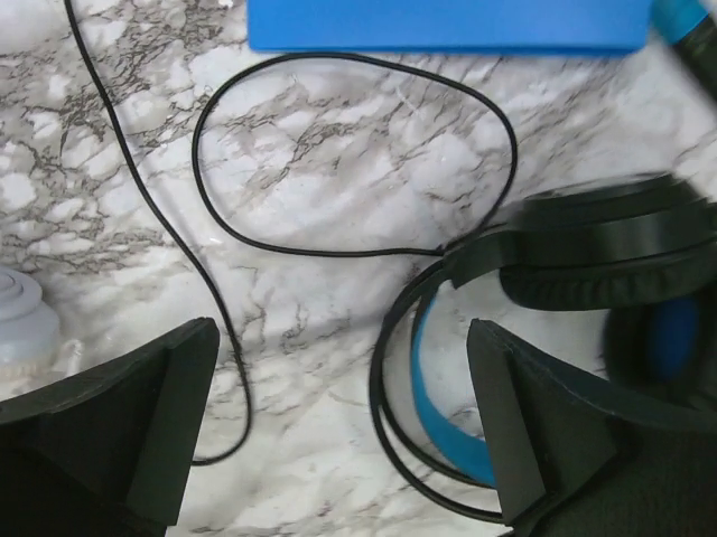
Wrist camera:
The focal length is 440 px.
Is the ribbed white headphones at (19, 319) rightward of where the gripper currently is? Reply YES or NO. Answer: NO
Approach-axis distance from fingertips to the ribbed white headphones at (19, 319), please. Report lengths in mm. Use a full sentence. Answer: The approach depth from the fingertips to the ribbed white headphones at (19, 319) is about 52 millimeters.
